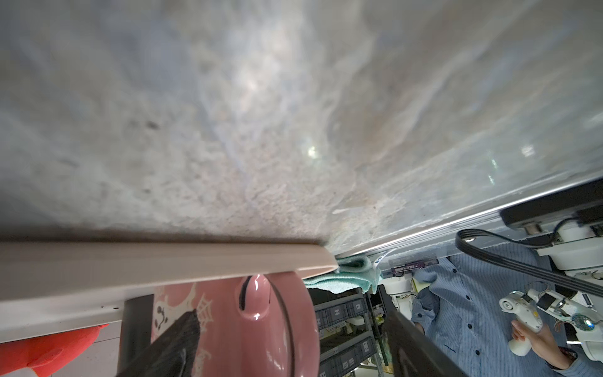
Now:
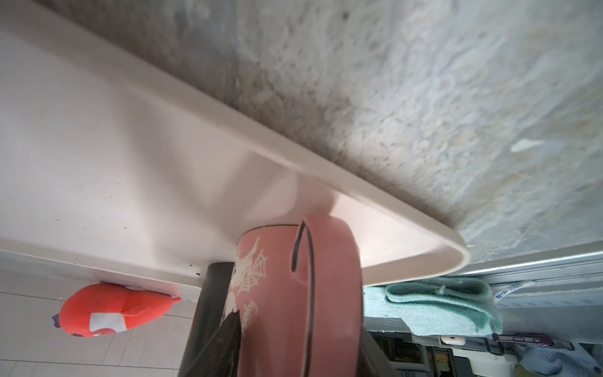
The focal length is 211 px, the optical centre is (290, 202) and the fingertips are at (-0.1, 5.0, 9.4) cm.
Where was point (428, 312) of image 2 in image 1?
[334, 284]
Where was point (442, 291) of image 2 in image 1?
[338, 271]
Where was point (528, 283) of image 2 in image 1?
[392, 249]
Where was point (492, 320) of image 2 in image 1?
[371, 284]
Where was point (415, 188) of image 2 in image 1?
[283, 235]
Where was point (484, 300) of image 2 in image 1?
[366, 270]
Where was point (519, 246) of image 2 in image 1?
[375, 237]
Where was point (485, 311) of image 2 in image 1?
[366, 279]
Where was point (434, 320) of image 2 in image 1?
[342, 286]
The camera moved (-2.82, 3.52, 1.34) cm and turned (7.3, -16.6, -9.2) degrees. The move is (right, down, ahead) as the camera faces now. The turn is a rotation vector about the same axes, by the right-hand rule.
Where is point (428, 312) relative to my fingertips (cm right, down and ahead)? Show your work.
Same point in image 1: (334, 284)
Lens distortion: small
Without the rotation = (334, 284) rotated by (-7.3, 16.6, 9.2) degrees = (390, 340)
Shift in x = 390 − 428 = -38 px
Pixels from centre = 390 − 290 = 100 px
Depth = (focal length × move right − pixels from centre × move ahead) ÷ shift = (211 × (-2.82) − 100 × 1.34) ÷ (-38) = (-595.02 − 134) ÷ (-38) = -729.02 ÷ (-38) = 19.2 cm
Right of the camera ≈ 12.6 cm
Down from the camera ≈ 9.2 cm
From the fingertips = (right, down, depth) − fingertips = (12.6, 9.2, 19.2) − (-0.1, 5.0, 9.4) = (12.7, 4.2, 9.8) cm
Between the fingers? no
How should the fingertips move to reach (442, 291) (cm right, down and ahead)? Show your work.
Same point in image 1: (338, 271)
Lens distortion: small
Without the rotation = (338, 271) rotated by (-7.3, 16.6, 9.2) degrees = (397, 326)
Shift in x = 397 − 442 = -45 px
Pixels from centre = 397 − 290 = 107 px
Depth = (focal length × move right − pixels from centre × move ahead) ÷ shift = (211 × (-2.82) − 107 × 1.34) ÷ (-45) = (-595.02 − 143.38) ÷ (-45) = -738.4 ÷ (-45) = 16.4 cm
Right of the camera ≈ 11.8 cm
Down from the camera ≈ 6.4 cm
From the fingertips = (right, down, depth) − fingertips = (11.8, 6.4, 16.4) − (-0.1, 5.0, 9.4) = (11.9, 1.4, 7.0) cm
Between the fingers? no
